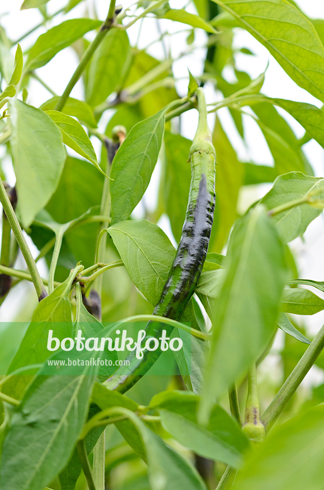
**Looking at this picture, how long is the drooping leaf near x=244, y=303?**
8cm

**Give me the depth of the drooping leaf near x=244, y=303.**
22cm

**What's the depth to the pepper stem near x=253, y=410?**
30cm

**How much does the long green chili pepper near x=185, y=250 measure along its longest side?**
15cm

**How distant is the long green chili pepper near x=185, y=250 from the drooping leaf near x=244, y=303?**
8cm

